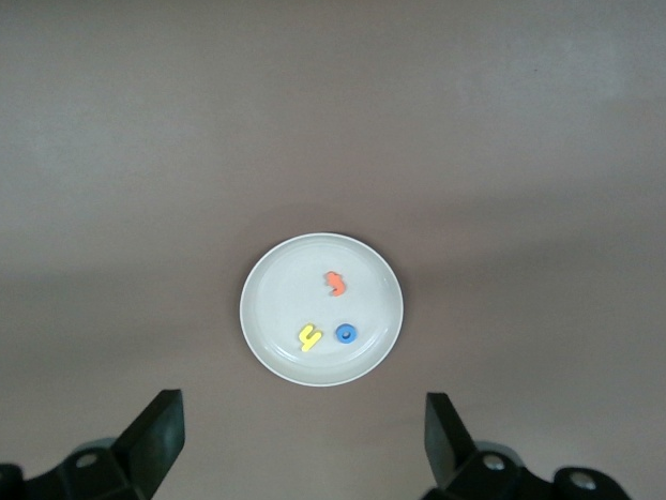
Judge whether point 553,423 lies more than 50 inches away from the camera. no
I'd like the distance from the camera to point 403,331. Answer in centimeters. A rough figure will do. It's 54 centimeters away.
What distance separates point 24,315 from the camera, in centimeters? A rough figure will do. 51 centimeters or so.
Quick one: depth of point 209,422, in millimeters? Roughly 558 millimeters.
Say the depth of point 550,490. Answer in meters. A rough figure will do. It's 0.10 meters away.
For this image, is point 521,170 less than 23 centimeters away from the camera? no
